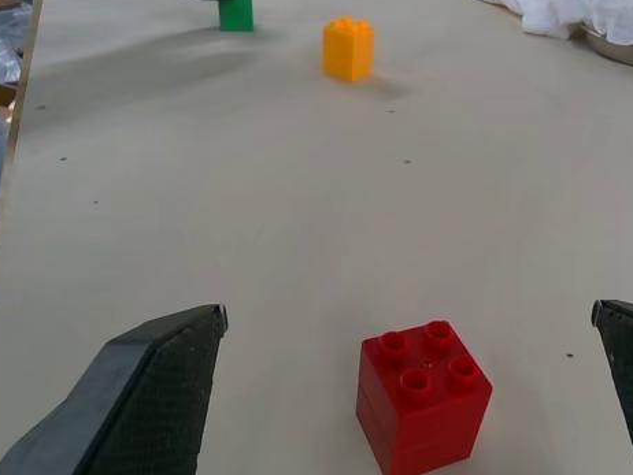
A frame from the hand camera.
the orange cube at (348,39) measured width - 4.0cm
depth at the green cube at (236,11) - 49.7cm
